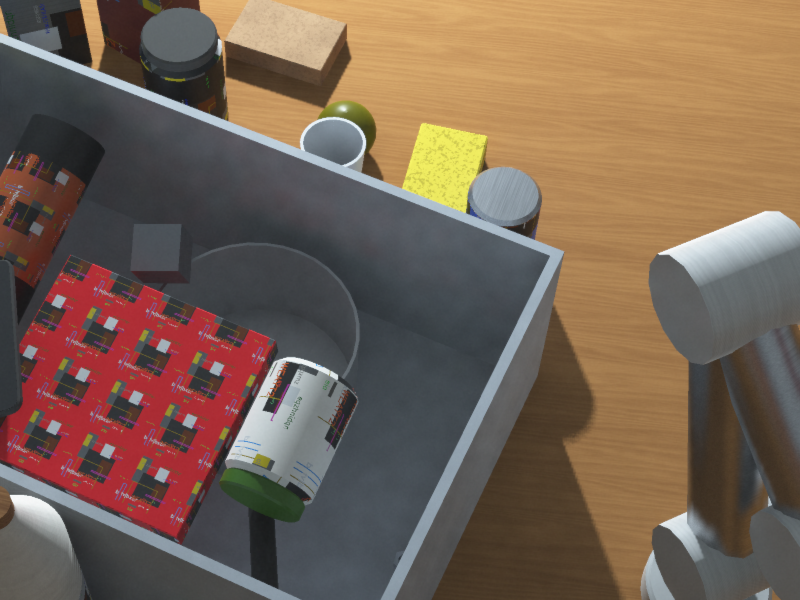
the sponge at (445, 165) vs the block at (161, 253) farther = The sponge
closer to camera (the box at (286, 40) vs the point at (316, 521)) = The point at (316, 521)
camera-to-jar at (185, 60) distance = 5.1 feet
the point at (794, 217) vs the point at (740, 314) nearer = The point at (740, 314)
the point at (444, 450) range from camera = 4.9 feet
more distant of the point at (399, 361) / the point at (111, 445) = The point at (399, 361)
